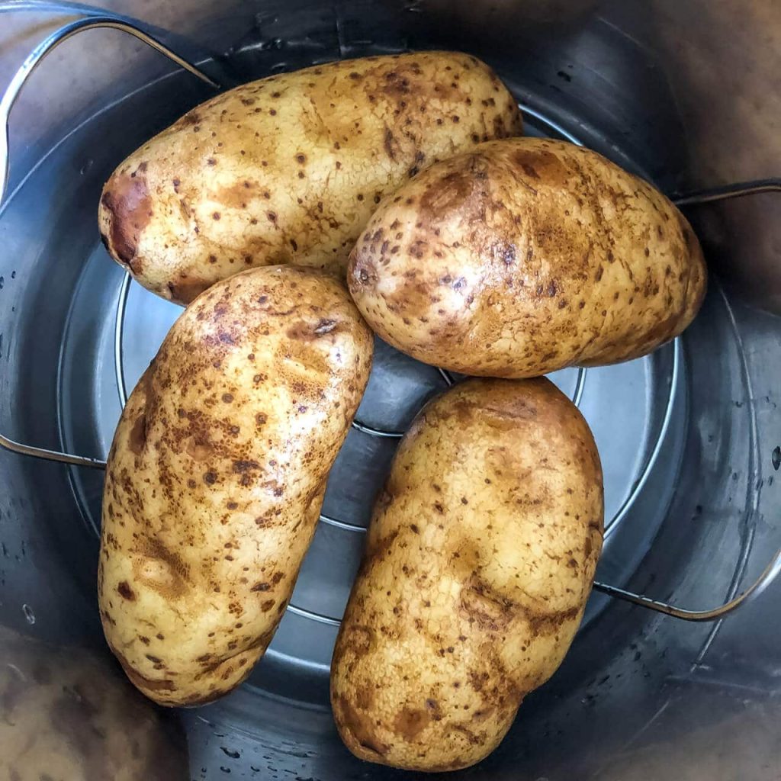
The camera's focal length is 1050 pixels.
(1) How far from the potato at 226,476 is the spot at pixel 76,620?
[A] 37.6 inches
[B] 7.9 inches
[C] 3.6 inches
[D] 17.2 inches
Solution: C
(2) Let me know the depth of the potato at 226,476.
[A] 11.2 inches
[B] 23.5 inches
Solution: A
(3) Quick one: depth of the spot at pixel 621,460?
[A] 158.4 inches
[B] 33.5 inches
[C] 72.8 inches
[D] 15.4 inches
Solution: D
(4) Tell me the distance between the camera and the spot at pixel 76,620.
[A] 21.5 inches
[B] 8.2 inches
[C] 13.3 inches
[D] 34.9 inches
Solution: C
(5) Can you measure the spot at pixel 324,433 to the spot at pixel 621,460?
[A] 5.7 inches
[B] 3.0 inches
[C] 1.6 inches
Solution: A
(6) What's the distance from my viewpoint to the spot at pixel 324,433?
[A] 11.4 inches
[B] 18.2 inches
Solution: A
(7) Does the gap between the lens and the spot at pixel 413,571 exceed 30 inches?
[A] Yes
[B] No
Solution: B
